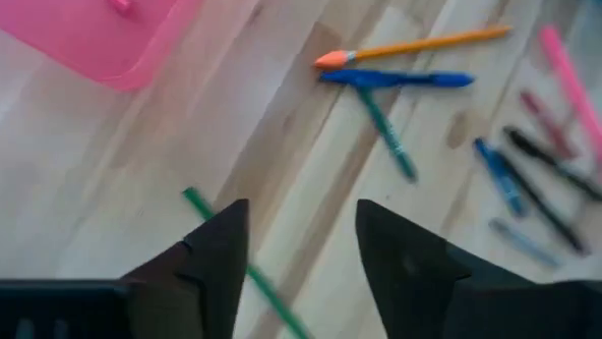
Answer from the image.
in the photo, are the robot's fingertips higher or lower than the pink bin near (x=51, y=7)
lower

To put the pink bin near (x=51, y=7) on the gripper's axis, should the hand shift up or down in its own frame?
up

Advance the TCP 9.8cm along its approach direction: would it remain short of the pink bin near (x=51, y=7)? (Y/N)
Y

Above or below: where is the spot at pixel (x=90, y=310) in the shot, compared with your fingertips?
below

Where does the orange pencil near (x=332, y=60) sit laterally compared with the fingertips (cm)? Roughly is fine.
3 right

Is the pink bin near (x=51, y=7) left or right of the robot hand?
left

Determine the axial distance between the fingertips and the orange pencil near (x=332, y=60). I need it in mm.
159

